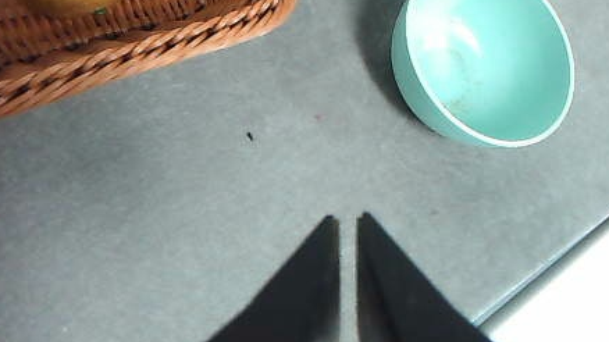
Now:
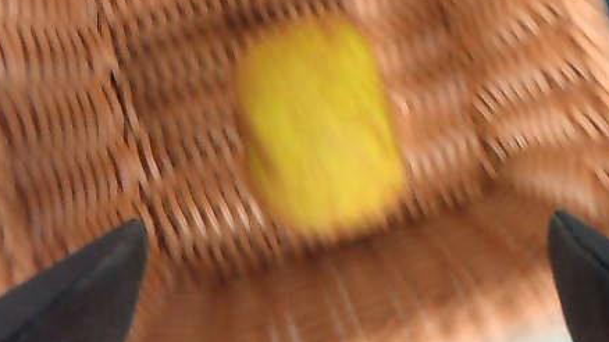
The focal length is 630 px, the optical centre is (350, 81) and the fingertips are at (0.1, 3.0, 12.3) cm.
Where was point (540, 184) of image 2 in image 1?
out of view
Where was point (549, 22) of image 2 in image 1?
out of view
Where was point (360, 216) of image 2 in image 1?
out of view
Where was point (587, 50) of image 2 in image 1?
out of view
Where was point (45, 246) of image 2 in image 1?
out of view
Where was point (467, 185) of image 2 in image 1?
[185, 9]
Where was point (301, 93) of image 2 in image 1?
out of view
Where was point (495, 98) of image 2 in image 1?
out of view
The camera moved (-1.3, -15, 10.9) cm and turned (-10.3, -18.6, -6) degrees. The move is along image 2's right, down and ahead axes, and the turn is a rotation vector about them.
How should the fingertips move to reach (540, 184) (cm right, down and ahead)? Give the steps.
In image 1: out of view, so can't triangulate
Estimated depth ~ 22.3 cm
Right of the camera = (x - centre x) * depth / focal length = (540 - 350) * 22.3 / 630 = 6.7 cm
Down from the camera = (y - centre y) * depth / focal length = (184 - 81) * 22.3 / 630 = 3.6 cm
From the fingertips = (right, down, depth) - fingertips = (6.7, 3.6, 22.3) - (0.1, 3.0, 12.3) = (6.6, 0.6, 10.0) cm
Between the fingers? no
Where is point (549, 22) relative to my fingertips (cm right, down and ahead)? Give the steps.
In image 1: out of view, so can't triangulate
Estimated depth ~ 20.9 cm
Right of the camera = (x - centre x) * depth / focal length = (549 - 350) * 20.9 / 630 = 6.6 cm
Down from the camera = (y - centre y) * depth / focal length = (22 - 81) * 20.9 / 630 = -2.0 cm
From the fingertips = (right, down, depth) - fingertips = (6.6, -2.0, 20.9) - (0.1, 3.0, 12.3) = (6.5, -5.0, 8.6) cm
Between the fingers? no
